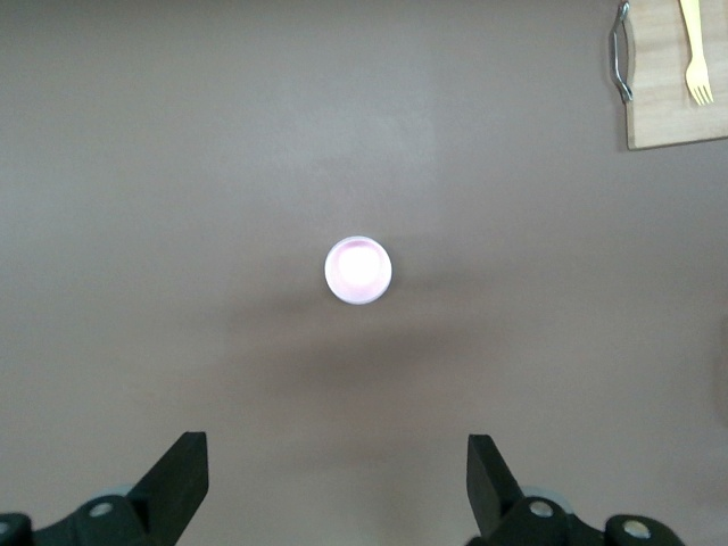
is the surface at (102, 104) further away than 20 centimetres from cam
Yes.

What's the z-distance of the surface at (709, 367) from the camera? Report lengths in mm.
631 millimetres.

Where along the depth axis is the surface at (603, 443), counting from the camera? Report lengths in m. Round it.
0.65 metres.

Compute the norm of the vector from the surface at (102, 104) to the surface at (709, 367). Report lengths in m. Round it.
0.90 metres.

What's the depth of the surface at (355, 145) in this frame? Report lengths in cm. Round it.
57 centimetres.

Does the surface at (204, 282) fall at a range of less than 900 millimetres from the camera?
Yes.

